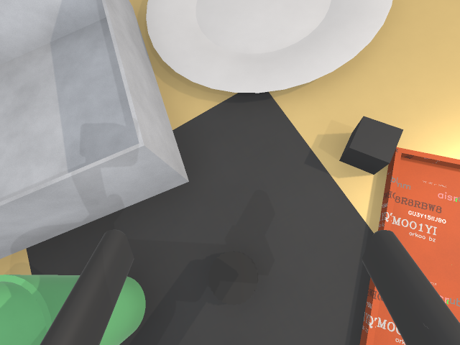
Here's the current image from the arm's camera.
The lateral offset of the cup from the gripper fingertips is 3.7 in to the left.
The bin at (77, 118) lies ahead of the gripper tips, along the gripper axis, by 7.0 in.
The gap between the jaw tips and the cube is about 5.1 in.
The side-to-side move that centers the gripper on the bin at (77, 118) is 7.0 in to the left.
